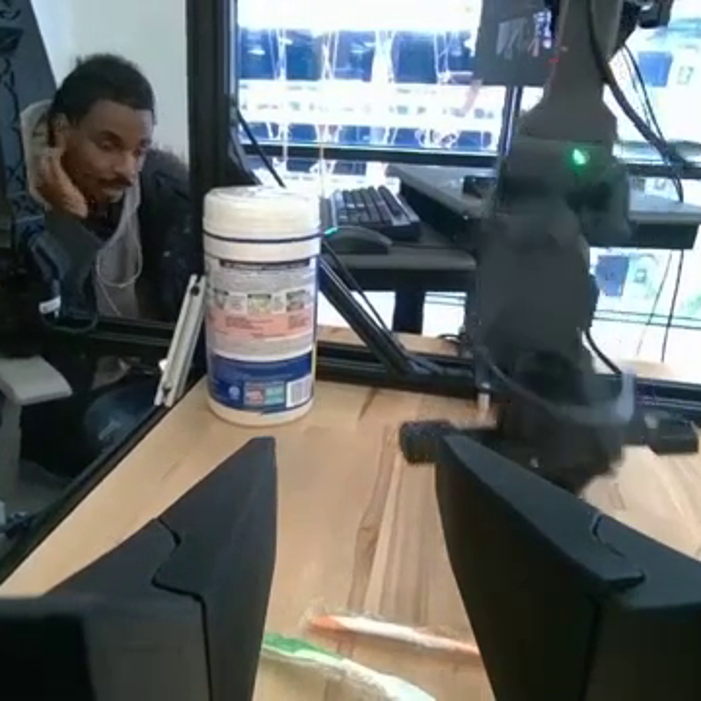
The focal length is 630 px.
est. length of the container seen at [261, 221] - 21.7 cm
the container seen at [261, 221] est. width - 9.8 cm
